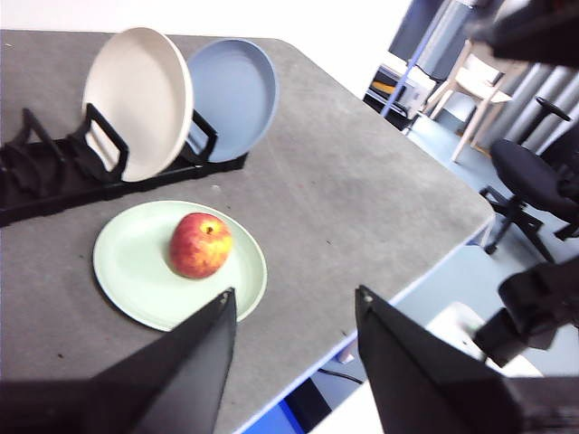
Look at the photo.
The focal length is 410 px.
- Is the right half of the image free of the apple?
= yes
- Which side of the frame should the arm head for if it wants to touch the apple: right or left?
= left
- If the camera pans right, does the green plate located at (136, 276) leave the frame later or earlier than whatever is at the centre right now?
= earlier
